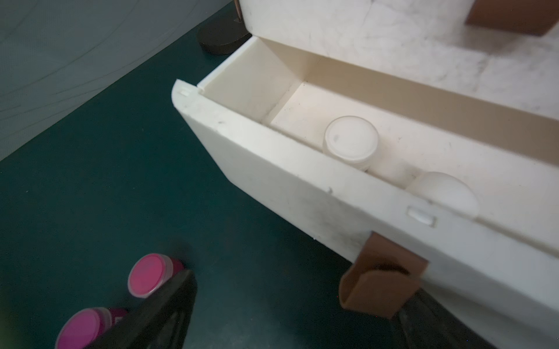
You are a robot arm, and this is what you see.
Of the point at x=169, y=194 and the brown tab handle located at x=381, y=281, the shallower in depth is the brown tab handle located at x=381, y=281.
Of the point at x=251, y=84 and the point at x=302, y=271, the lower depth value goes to the point at x=251, y=84.
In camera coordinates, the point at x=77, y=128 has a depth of 345 millimetres.
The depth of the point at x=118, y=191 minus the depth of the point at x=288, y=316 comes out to 89 millimetres.
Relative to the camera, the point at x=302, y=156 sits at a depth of 86 millimetres.
